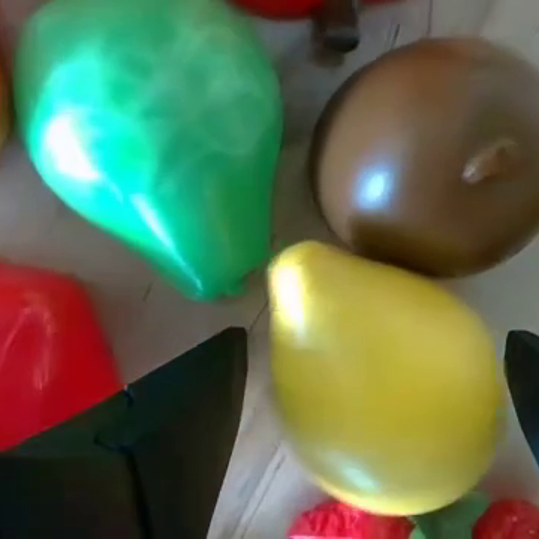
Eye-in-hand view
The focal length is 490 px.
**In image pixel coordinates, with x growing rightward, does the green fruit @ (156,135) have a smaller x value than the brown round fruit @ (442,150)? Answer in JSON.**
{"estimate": "yes"}

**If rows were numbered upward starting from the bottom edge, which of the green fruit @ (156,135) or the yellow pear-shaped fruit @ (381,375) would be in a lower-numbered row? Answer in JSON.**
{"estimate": "the yellow pear-shaped fruit"}

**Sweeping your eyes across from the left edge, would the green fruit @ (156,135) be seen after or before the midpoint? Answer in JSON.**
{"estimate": "before"}

